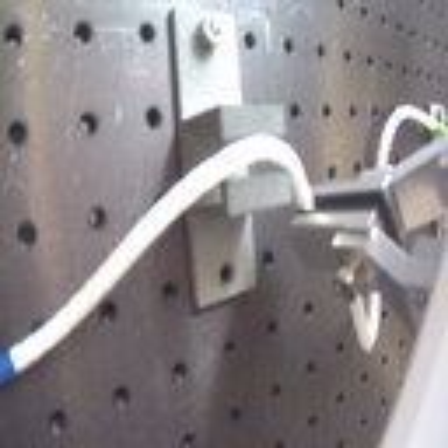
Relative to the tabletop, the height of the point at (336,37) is 0 cm.
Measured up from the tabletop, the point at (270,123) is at 3 cm.
